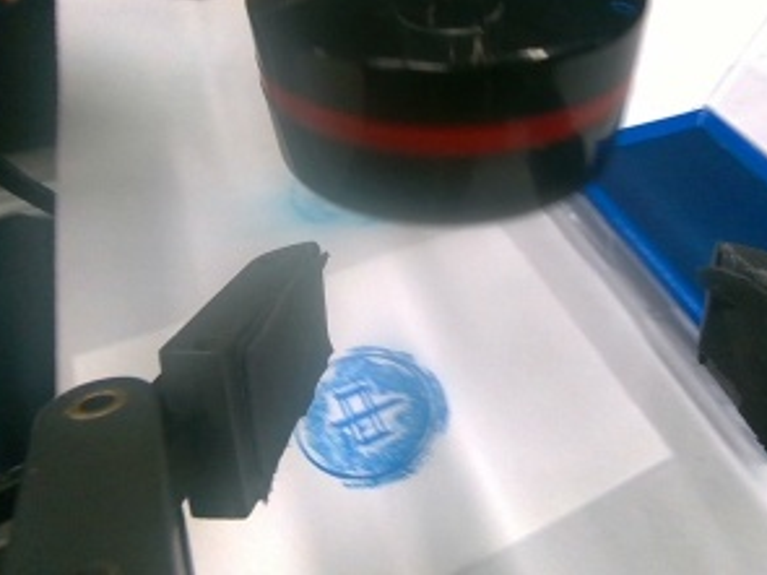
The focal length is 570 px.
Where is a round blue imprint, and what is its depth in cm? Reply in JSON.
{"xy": [373, 425], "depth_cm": 16.2}
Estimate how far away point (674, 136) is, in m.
0.240
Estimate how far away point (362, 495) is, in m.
0.148
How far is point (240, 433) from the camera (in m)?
0.068
